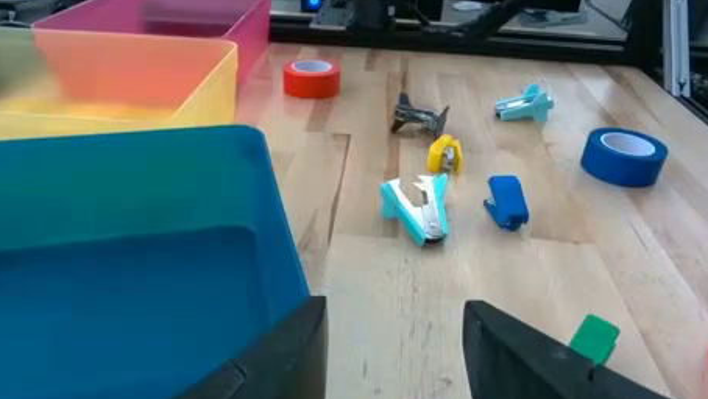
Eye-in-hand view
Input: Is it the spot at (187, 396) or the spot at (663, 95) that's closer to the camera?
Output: spot at (187, 396)
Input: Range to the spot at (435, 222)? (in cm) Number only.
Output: 37.2
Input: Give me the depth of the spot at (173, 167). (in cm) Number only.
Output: 31.0
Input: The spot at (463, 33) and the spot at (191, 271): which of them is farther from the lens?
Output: spot at (463, 33)
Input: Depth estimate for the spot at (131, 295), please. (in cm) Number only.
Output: 29.8
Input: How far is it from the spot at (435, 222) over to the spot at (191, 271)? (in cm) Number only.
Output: 17.5
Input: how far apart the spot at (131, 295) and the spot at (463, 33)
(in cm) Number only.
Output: 62.3
